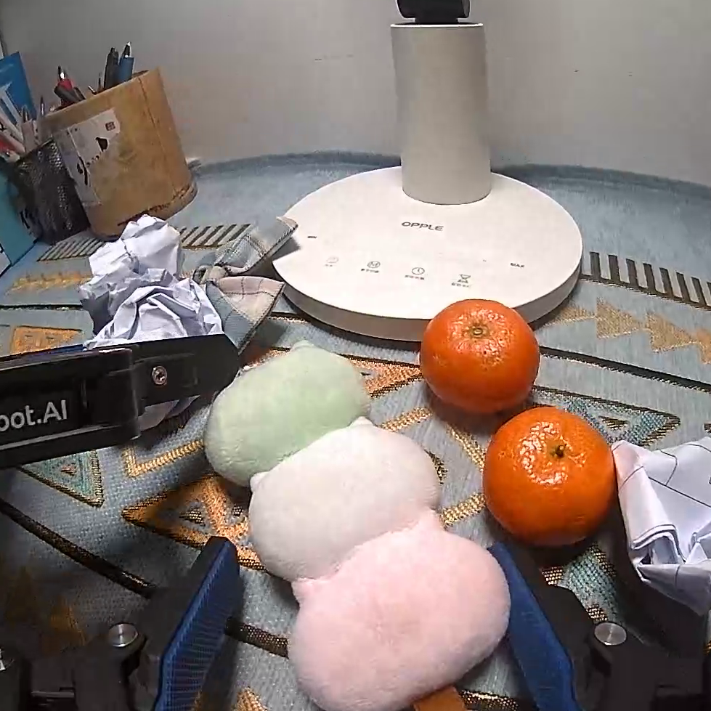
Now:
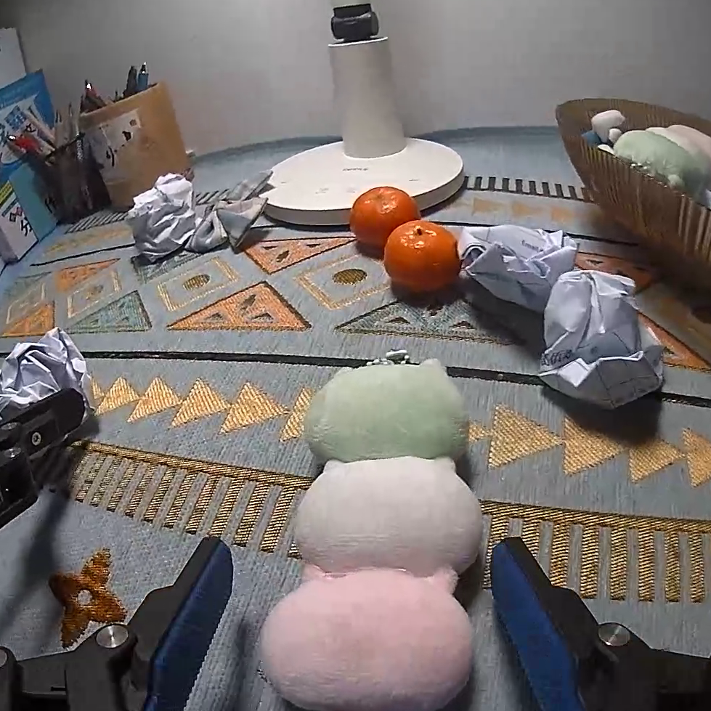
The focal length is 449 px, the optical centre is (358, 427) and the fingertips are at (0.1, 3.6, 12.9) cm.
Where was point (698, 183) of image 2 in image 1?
out of view
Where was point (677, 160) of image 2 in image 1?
out of view
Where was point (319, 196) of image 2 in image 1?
[368, 279]
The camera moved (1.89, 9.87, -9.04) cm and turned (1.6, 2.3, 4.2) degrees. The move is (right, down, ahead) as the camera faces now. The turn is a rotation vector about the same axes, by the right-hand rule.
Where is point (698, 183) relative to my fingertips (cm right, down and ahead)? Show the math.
Match in image 1: out of view, so can't triangulate
Depth by eye ≈ 14.9 cm
Right of the camera ≈ 16.8 cm
Down from the camera ≈ -12.1 cm
Offset = (right, down, depth) - fingertips = (16.8, -12.1, 14.9) - (0.1, 3.6, 12.9) = (16.7, -15.7, 2.0) cm
Between the fingers? no
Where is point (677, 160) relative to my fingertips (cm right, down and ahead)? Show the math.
Match in image 1: out of view, so can't triangulate
Depth by eye ≈ 14.5 cm
Right of the camera ≈ 15.3 cm
Down from the camera ≈ -12.9 cm
Offset = (right, down, depth) - fingertips = (15.3, -12.9, 14.5) - (0.1, 3.6, 12.9) = (15.2, -16.5, 1.6) cm
Between the fingers? no
